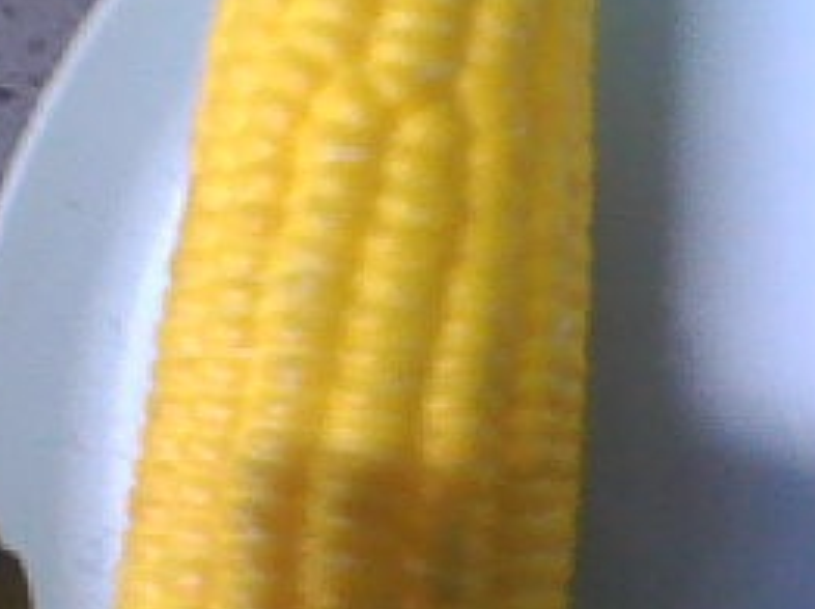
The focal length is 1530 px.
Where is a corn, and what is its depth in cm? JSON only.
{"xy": [353, 517], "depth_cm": 15.0}
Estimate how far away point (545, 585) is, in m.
0.15
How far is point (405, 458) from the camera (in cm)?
15.0
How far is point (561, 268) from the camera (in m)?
0.16
